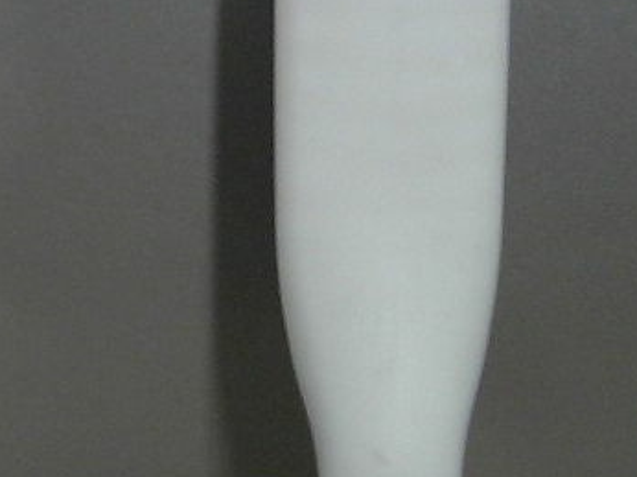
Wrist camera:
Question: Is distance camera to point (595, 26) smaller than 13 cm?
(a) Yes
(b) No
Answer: b

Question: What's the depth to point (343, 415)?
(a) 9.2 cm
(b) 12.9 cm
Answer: b

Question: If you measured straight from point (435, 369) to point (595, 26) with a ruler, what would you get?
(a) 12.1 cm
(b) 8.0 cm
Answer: a

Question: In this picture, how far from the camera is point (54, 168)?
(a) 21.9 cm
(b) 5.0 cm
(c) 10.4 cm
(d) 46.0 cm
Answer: a

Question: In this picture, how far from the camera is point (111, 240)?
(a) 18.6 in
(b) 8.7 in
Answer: b

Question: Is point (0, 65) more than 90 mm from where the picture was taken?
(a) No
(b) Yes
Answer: b

